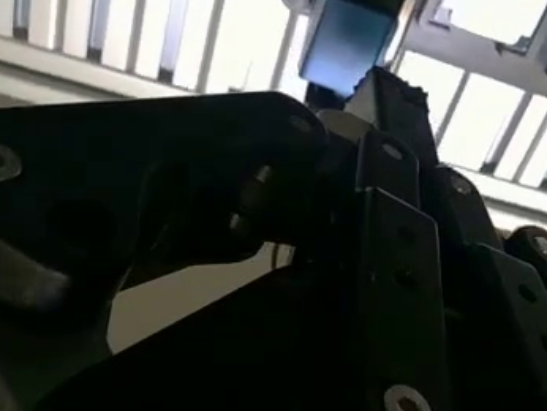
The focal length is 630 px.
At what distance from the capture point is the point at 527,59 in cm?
30.9

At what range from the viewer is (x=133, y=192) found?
3.34 inches

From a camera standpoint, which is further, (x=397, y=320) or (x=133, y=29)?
(x=133, y=29)

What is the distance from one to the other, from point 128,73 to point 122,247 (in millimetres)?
304

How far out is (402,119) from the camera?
0.139 meters

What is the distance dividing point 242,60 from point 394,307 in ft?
0.941

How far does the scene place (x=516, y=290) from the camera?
0.300 ft

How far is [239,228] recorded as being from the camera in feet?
0.358

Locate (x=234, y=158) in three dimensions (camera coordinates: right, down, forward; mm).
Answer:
(-6, -7, 100)

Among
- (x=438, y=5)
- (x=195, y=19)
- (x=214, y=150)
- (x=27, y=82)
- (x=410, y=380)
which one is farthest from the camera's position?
(x=27, y=82)

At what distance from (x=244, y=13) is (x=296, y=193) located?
242 millimetres

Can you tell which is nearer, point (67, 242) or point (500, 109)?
point (67, 242)

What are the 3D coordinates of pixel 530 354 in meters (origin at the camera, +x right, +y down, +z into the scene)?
(0.033, 0.019, 0.079)

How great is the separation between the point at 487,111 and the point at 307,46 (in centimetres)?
20.4

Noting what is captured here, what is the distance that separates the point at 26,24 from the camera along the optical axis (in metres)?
0.358

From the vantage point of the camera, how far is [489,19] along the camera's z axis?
0.291 metres

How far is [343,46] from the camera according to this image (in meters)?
0.170

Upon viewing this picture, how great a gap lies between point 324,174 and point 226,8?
0.791 feet

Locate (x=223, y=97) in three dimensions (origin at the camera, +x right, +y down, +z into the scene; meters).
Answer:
(-0.008, -0.019, 0.108)

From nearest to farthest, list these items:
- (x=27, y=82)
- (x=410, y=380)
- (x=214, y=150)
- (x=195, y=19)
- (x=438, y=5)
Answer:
(x=410, y=380), (x=214, y=150), (x=438, y=5), (x=195, y=19), (x=27, y=82)

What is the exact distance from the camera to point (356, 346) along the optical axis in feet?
0.236

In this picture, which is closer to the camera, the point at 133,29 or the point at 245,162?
the point at 245,162

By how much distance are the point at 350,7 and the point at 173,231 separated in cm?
9.1
